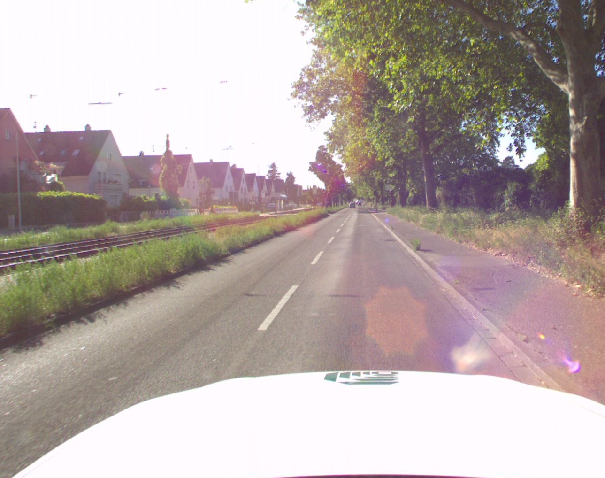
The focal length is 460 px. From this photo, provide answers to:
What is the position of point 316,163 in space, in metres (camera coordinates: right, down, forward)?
(2.74, -12.24, 73.64)

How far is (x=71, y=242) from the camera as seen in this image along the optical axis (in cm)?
2207

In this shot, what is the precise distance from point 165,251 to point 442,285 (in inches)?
267

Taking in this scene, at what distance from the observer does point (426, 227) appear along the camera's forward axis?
22.2 m

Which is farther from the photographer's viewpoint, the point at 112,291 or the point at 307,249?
the point at 307,249

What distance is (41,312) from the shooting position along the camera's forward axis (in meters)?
6.38

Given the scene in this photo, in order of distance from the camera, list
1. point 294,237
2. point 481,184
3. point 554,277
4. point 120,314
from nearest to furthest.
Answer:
point 120,314, point 554,277, point 294,237, point 481,184

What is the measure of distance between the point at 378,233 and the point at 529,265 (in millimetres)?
13787

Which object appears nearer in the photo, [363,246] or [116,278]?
[116,278]

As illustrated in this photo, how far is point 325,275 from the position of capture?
10.2 meters

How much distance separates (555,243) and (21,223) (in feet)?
122

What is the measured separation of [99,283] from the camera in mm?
8588

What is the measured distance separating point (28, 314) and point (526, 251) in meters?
8.92

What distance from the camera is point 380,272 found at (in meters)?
10.0

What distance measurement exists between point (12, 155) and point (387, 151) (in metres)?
33.1

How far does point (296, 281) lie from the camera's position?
30.6ft

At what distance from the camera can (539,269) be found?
8334 millimetres

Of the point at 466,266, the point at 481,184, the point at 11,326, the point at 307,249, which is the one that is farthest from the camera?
the point at 481,184

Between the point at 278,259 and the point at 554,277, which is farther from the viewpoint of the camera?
the point at 278,259

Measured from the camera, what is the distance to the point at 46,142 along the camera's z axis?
58.5m

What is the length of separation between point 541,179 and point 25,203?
3577 centimetres

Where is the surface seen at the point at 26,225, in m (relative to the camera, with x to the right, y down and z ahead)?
(-20.08, -1.21, 36.46)

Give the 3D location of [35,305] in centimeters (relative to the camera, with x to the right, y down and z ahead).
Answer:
(-332, 80, 633)
